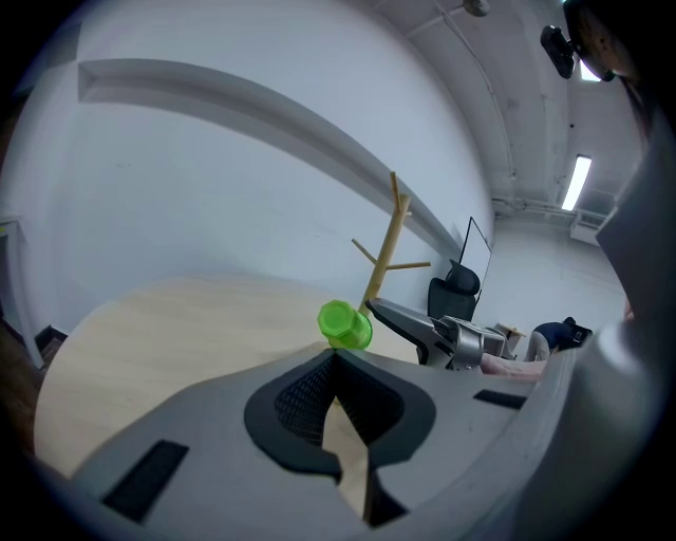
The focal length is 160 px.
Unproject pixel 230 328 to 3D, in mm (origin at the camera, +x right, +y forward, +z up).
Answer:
(-213, 283, -128)

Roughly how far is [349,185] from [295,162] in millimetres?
323

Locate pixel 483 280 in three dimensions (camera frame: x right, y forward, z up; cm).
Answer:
(216.4, 181.8, -21.2)

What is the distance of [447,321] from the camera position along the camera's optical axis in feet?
0.524

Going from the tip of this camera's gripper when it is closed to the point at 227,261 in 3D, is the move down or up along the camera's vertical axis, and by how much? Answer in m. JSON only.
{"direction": "up", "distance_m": 0.073}

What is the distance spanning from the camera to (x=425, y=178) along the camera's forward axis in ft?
3.130

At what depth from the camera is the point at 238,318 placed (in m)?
0.325

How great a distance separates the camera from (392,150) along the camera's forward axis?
75.2 cm

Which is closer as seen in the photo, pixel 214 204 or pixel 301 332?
pixel 301 332

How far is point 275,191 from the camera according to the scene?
2.172ft

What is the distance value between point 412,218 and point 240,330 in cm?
134.5

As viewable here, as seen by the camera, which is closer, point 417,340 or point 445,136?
point 417,340

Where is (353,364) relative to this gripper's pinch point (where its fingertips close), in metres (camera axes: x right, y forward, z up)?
(0.003, -0.026, -0.004)

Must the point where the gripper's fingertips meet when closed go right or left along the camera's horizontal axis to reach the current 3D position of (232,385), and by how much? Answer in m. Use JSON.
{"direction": "left", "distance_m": 0.055}

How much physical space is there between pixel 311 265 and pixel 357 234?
1.131 ft

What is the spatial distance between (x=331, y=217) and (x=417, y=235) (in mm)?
872

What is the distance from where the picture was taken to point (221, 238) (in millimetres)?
594

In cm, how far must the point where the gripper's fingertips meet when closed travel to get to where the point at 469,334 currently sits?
12.8

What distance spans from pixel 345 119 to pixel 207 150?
2.024 ft

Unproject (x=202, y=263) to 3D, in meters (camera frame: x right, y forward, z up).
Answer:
(-0.567, 0.572, 0.010)

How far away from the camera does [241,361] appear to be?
21.5cm

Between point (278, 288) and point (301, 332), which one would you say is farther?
point (278, 288)

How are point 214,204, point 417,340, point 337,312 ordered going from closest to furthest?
point 417,340, point 337,312, point 214,204

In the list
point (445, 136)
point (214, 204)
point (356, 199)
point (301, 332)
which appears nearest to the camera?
point (301, 332)

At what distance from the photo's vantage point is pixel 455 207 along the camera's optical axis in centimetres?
131.3

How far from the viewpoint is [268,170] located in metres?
0.622

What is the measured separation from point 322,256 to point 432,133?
1.294m
